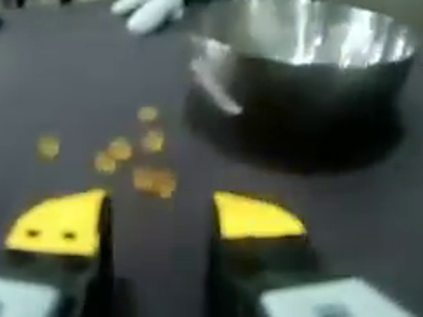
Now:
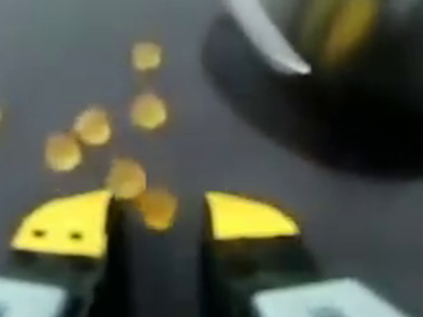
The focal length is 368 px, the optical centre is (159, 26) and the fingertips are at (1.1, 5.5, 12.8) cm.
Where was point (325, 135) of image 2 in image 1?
[270, 146]
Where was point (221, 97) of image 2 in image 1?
[196, 134]
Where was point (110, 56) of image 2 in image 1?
[122, 112]
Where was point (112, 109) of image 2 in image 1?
[131, 139]
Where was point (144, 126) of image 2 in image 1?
[150, 150]
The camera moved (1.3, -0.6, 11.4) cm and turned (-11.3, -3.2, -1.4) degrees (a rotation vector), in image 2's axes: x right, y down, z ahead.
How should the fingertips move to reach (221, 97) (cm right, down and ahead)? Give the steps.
Match in image 1: (196, 134)
Lens distortion: too large to triangulate
Depth ≈ 18.2 cm
Right of the camera = (x - centre x) × depth / focal length = (221 - 159) × 18.2 / 368 = 3.1 cm
Down from the camera = (y - centre y) × depth / focal length = (97 - 26) × 18.2 / 368 = 3.5 cm
Offset = (right, down, depth) - fingertips = (3.1, 3.5, 18.2) - (1.1, 5.5, 12.8) = (2.0, -2.0, 5.4) cm
Would closing now pinch that exact spot? no
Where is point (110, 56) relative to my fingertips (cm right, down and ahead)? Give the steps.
Match in image 1: (122, 112)
Lens distortion: small
Corrected for the turn = (122, 112) rotated by (11.3, 3.2, 1.4) degrees = (142, 37)
Shift in x = 142 - 110 = 32 px
Pixels from centre = 142 - 159 = -17 px
Depth = (focal length × move right - pixels from centre × move ahead) / shift = (368 × 1.3 - (-17) × 11.4) / 32 = (478.4 - (-193.8)) / 32 = 672.2 / 32 = 21.0 cm
Right of the camera = (x - centre x) × depth / focal length = (110 - 159) × 21.0 / 368 = -2.8 cm
Down from the camera = (y - centre y) × depth / focal length = (56 - 26) × 21.0 / 368 = 1.7 cm
Offset = (right, down, depth) - fingertips = (-2.8, 1.7, 21.0) - (1.1, 5.5, 12.8) = (-3.9, -3.8, 8.2) cm
Would closing now pinch that exact spot? no
